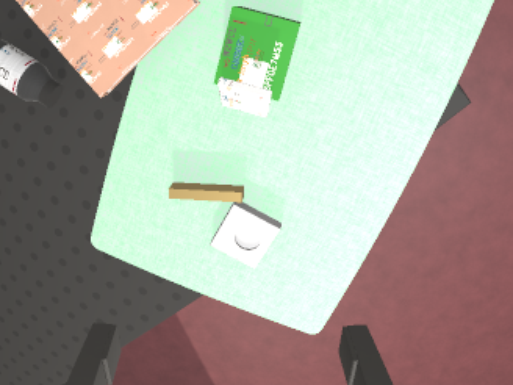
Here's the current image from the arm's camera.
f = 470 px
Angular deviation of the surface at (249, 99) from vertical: 29 degrees
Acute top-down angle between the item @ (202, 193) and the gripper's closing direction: 1 degree
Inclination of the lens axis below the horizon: 66 degrees
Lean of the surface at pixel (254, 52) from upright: 90 degrees
